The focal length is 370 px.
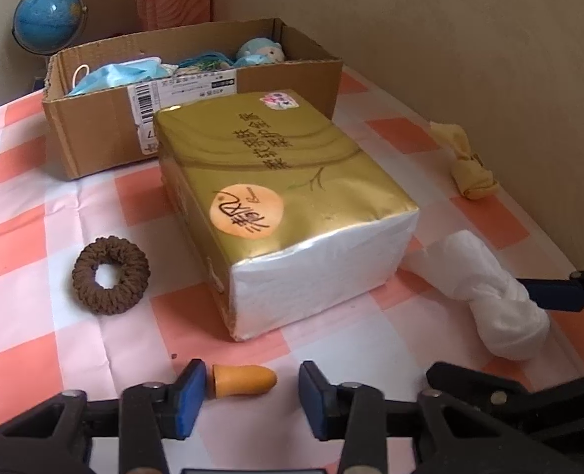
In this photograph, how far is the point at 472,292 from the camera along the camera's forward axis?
0.613 feet

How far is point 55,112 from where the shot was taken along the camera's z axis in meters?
0.196

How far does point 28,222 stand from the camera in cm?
21.1

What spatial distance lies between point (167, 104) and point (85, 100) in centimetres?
5.7

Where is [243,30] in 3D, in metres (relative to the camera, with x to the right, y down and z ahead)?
(-0.045, -0.217, 0.340)

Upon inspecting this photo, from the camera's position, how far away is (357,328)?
18.6 centimetres

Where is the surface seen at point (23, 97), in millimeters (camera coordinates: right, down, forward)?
(-318, -184, 341)

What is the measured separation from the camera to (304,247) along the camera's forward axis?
0.142 metres

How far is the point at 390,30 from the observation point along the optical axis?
0.364 m

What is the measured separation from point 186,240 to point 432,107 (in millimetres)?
292

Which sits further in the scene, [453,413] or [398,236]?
[398,236]

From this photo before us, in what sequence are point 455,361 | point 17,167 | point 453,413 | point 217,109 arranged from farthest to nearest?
point 17,167 → point 217,109 → point 455,361 → point 453,413

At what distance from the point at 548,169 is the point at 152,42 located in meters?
0.376

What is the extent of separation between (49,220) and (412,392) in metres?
0.246

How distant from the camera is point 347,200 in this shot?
16.0 centimetres

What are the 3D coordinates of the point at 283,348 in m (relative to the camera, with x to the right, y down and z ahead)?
(-0.004, 0.054, 0.173)

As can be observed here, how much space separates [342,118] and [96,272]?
0.252 meters

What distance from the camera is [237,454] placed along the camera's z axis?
0.135m

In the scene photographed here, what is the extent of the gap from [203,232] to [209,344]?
5.5 cm

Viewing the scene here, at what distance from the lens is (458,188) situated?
28.2 cm

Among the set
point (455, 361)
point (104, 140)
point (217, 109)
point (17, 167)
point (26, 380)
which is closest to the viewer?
point (26, 380)

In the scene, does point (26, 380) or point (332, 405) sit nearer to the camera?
point (332, 405)

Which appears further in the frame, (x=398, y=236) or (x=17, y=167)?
(x=17, y=167)
